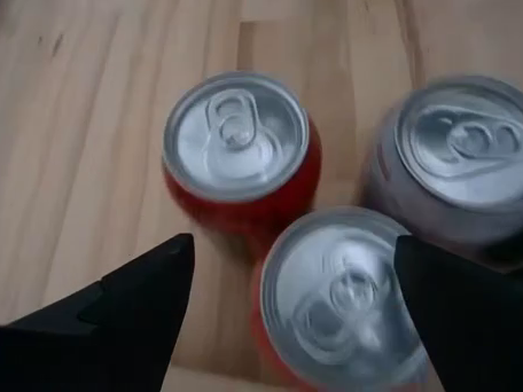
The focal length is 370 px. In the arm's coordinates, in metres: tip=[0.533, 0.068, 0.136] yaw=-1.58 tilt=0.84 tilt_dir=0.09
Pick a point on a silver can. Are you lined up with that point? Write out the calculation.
Silver can: at (465, 164)
Where the gripper would land if lowered straight down: (300, 262)
Offset right in the picture ≈ 0.060 m
Offset up in the picture ≈ 0.035 m
Picture right, in the arm's axes = (cos(yaw), sin(yaw)) = (cos(-1.58), sin(-1.58)) = (-0.009, -1.000)
Picture up, in the arm's axes = (-sin(yaw), cos(yaw)) = (1.000, -0.009)
Move = offset right × picture right + offset up × picture up = 0.060 × (-0.009, -1.000) + 0.035 × (1.000, -0.009) = (0.034, -0.060) m
Target = tip + move = (0.533, 0.068) + (0.034, -0.060) = (0.567, 0.008) m
Length of the move = √(0.034² + (-0.060)²) = 0.069 m
Lined up (within 0.02 m)? 0.069 ≥ 0.02, so no
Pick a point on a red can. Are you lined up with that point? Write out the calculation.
Red can: at (241, 135)
Where the gripper would land if lowered straight down: (300, 262)
Offset right in the picture ≈ -0.019 m
Offset up in the picture ≈ 0.050 m
Picture right, in the arm's axes = (cos(yaw), sin(yaw)) = (cos(-1.58), sin(-1.58)) = (-0.009, -1.000)
Picture up, in the arm's axes = (-sin(yaw), cos(yaw)) = (1.000, -0.009)
Move = offset right × picture right + offset up × picture up = -0.019 × (-0.009, -1.000) + 0.050 × (1.000, -0.009) = (0.050, 0.019) m
Target = tip + move = (0.533, 0.068) + (0.050, 0.019) = (0.583, 0.087) m
Length of the move = √(0.050² + 0.019²) = 0.053 m
Lined up (within 0.02 m)? 0.053 ≥ 0.02, so no
